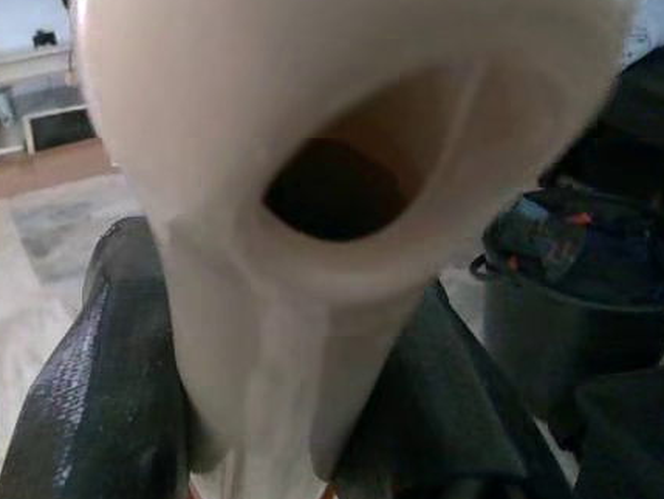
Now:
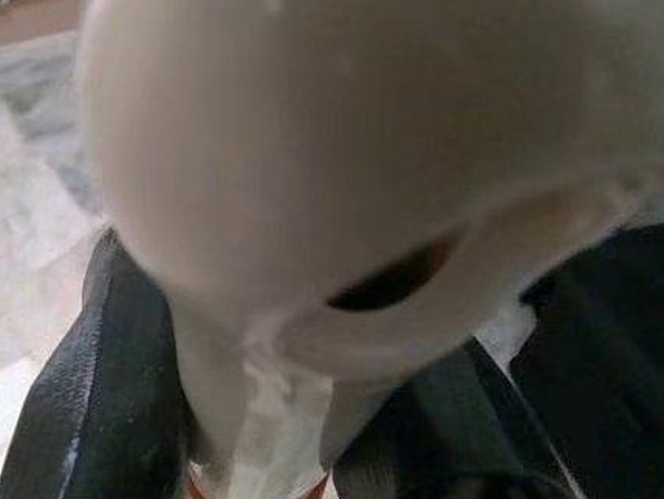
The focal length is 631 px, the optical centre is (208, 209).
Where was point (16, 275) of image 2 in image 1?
hidden
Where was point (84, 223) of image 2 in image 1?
hidden
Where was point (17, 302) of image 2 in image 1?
hidden
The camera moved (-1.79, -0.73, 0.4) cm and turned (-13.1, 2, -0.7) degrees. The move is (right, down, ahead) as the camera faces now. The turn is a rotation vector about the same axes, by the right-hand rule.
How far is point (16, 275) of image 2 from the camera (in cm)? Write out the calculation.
Same point in image 1: hidden, so can't triangulate
Depth by eye ~ 112.3 cm
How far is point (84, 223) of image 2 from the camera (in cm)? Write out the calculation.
Same point in image 1: hidden, so can't triangulate
Depth by eye ~ 120.0 cm
